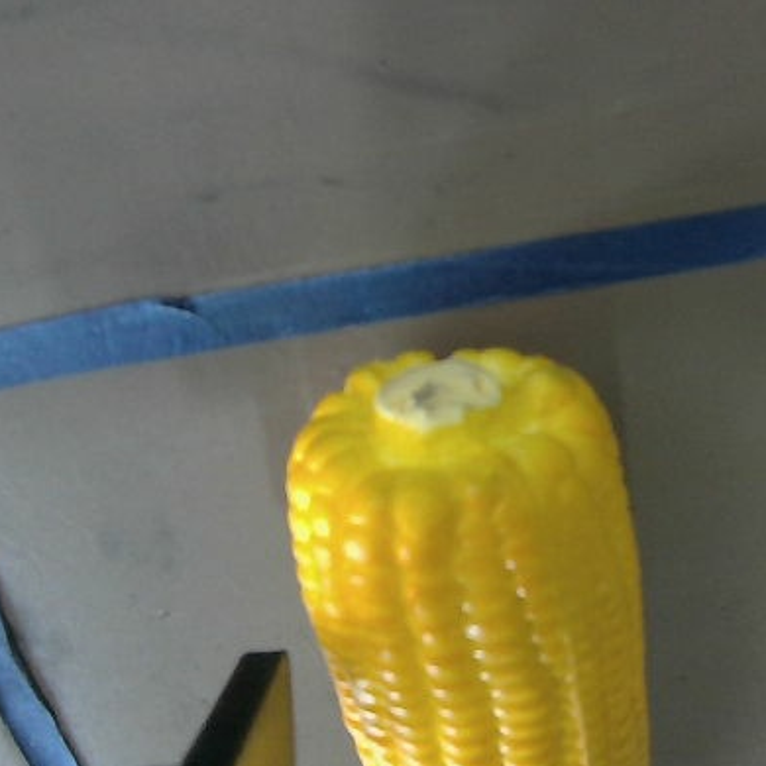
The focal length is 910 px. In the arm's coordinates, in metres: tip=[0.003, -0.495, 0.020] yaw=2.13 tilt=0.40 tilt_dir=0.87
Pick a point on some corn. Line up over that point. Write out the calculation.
Corn: at (466, 550)
Spot straight below the gripper: (560, 669)
Error right in the picture ≈ -0.018 m
Error up in the picture ≈ 0.047 m
Picture right, in the arm's axes = (cos(yaw), sin(yaw)) = (cos(2.13), sin(2.13)) = (-0.531, 0.848)
Picture up, in the arm's axes = (-sin(yaw), cos(yaw)) = (-0.848, -0.531)
Move = error right * picture right + error up * picture up = -0.018 * (-0.531, 0.848) + 0.047 * (-0.848, -0.531) = (-0.030, -0.040) m
New position = tip + move = (0.003, -0.495) + (-0.030, -0.040) = (-0.027, -0.535) m
Distance to move = sqrt((-0.030)^2 + (-0.040)^2) = 0.050 m
Already lined up (within 0.02 m)? 0.050 >= 0.02, so no
